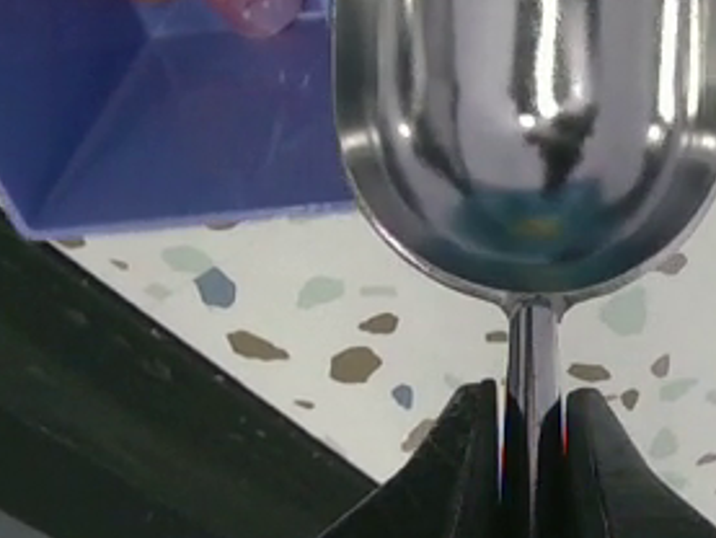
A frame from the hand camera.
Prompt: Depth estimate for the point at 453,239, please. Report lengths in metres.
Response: 0.131 metres

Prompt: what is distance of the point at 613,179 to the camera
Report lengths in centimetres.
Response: 12.7 centimetres

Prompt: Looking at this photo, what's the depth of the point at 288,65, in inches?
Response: 8.8 inches

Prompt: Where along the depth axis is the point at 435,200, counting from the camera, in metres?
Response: 0.131 metres

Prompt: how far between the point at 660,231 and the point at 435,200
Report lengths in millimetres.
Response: 30 millimetres

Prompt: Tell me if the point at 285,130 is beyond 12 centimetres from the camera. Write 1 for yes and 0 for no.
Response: 1

